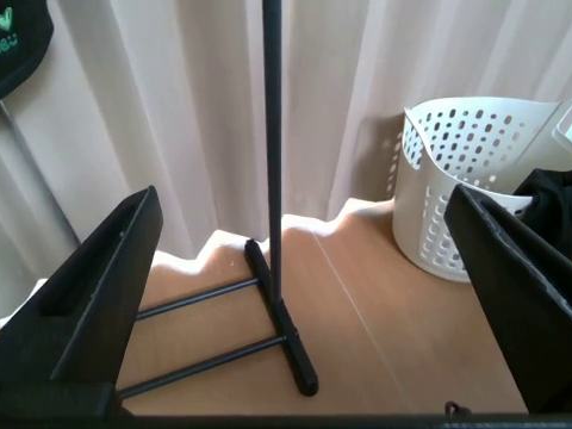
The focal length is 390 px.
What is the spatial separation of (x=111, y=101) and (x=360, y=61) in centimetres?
46.1

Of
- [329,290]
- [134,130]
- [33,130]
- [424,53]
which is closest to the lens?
[33,130]

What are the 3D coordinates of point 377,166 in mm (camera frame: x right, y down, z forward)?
(237, -127, 1026)

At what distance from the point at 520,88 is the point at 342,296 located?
0.68 meters

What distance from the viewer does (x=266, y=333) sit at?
33.78 inches

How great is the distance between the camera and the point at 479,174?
3.559ft

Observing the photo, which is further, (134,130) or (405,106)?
(405,106)

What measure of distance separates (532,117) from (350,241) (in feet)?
1.73

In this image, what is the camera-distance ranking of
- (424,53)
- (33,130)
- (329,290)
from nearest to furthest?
1. (33,130)
2. (424,53)
3. (329,290)

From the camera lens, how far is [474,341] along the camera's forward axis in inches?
33.66

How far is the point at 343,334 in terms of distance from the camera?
862 millimetres

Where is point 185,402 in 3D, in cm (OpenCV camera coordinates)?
(-19.5, 36.4, 75.1)

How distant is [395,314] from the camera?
89.9 centimetres

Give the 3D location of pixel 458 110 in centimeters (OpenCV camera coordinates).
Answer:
(43.1, -26.2, 98.5)

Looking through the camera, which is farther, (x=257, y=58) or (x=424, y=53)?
(x=424, y=53)

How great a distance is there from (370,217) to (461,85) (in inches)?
16.02

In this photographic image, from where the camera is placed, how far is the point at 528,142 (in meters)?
0.97

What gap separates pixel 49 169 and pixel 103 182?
11.2 cm

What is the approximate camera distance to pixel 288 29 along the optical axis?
0.73 meters

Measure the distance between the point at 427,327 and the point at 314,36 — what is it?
65.8 centimetres

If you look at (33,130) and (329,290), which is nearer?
(33,130)

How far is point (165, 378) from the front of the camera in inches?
30.45

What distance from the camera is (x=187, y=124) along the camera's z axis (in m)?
0.76
